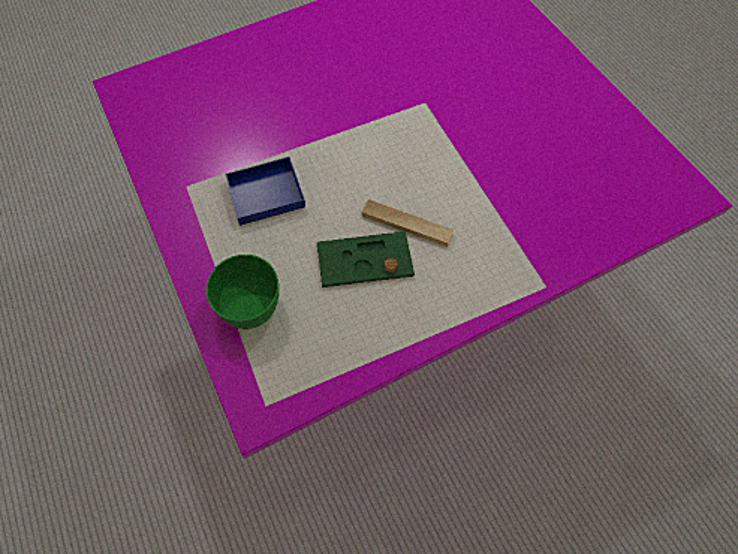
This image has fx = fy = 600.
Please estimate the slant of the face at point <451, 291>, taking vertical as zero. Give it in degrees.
about 90 deg
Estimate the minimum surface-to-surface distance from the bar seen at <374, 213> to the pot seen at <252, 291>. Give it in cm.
about 20 cm
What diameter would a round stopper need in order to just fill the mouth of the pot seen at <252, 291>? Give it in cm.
about 11 cm
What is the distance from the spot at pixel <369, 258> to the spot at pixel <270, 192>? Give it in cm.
about 23 cm
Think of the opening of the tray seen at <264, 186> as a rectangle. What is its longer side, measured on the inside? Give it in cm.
about 12 cm
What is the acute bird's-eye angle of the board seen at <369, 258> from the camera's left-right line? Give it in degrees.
about 9 deg
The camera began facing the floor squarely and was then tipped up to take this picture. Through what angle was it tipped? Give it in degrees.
about 25 deg
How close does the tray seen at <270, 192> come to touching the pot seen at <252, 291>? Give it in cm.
about 10 cm
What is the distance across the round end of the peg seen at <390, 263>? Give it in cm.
about 2 cm
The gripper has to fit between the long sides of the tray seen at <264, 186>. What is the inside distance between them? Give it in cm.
about 10 cm
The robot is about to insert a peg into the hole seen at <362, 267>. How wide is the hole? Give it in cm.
about 3 cm
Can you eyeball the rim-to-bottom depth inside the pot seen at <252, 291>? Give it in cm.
about 6 cm
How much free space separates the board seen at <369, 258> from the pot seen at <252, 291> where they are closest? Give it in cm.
about 8 cm
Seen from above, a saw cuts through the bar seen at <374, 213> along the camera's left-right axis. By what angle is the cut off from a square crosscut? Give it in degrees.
about 72 deg
